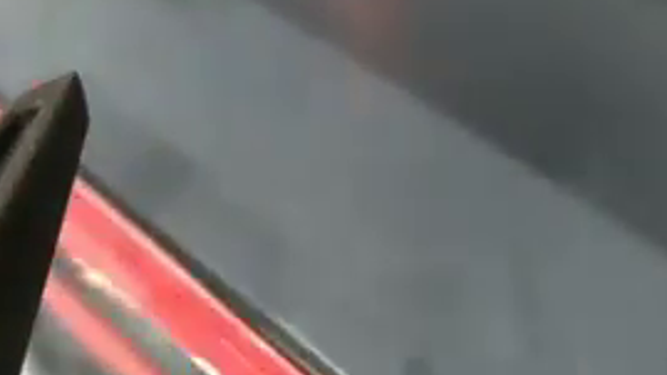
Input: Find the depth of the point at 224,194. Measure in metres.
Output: approx. 0.393m
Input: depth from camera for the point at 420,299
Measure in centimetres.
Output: approx. 36.2cm
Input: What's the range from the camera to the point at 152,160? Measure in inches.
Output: approx. 15.9in
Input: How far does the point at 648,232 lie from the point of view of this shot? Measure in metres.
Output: approx. 0.369m
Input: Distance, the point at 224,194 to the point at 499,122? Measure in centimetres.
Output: approx. 14.1cm
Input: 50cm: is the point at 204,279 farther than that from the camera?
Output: no
